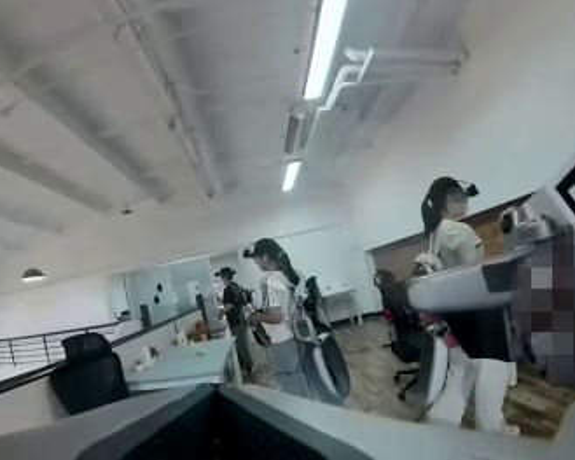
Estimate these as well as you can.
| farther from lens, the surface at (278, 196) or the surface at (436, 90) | surface at (278, 196) |
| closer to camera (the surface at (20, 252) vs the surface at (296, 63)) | surface at (296, 63) |
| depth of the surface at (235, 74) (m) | 2.79 |
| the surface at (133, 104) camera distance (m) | 2.81 |
